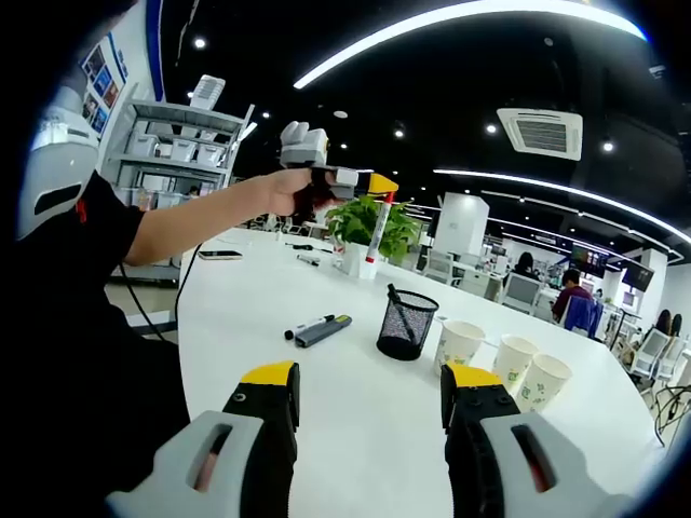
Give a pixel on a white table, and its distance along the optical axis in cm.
<356, 453>, 15.4 centimeters
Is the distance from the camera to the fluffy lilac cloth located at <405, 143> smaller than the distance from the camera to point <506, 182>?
not visible
